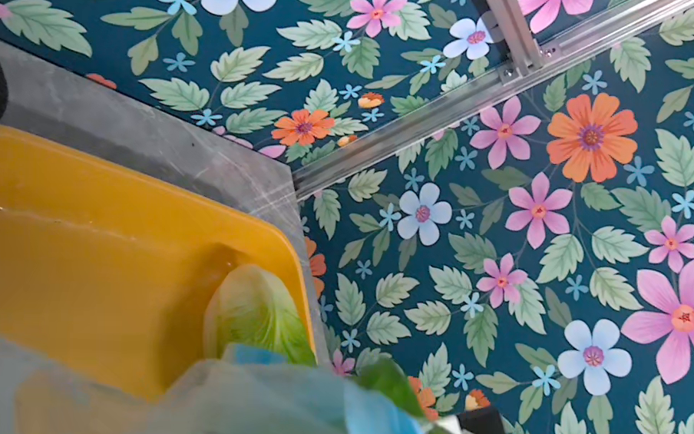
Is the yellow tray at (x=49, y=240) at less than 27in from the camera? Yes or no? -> yes
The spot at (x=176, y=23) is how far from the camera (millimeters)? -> 543mm
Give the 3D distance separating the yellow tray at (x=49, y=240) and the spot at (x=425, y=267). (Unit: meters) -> 0.461m
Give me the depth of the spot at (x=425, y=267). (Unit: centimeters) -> 75.6cm
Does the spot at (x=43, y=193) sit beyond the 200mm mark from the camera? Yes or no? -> yes
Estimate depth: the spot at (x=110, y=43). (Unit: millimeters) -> 550mm
